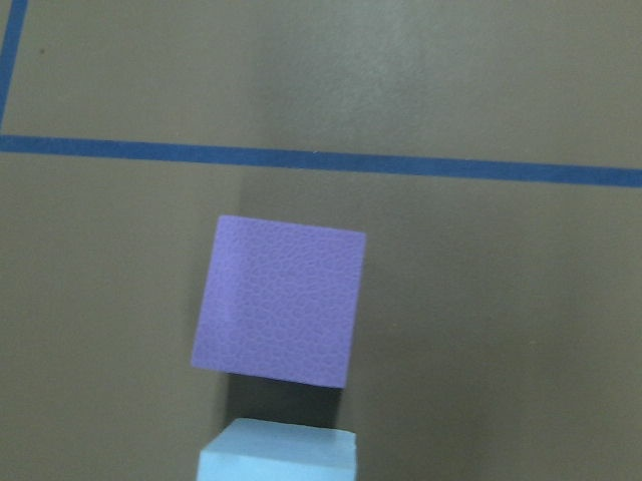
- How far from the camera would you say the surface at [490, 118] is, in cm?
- It's 25.0 centimeters away.
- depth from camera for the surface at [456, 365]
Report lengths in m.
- About 0.229 meters from the camera.
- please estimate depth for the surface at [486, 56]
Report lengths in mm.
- Roughly 257 millimeters.
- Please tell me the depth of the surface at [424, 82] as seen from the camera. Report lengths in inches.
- About 10.1 inches.
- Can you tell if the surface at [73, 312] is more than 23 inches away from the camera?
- no
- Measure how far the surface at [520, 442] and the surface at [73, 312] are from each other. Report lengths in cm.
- I get 23.3 centimeters.
